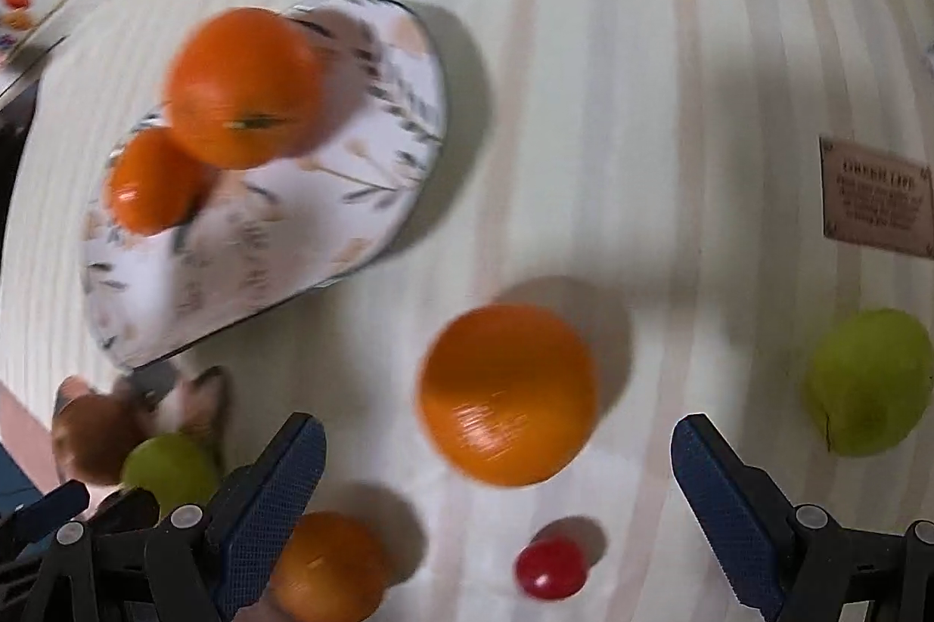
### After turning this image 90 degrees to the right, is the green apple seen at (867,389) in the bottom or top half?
bottom

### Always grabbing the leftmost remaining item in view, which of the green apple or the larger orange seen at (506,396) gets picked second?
the green apple

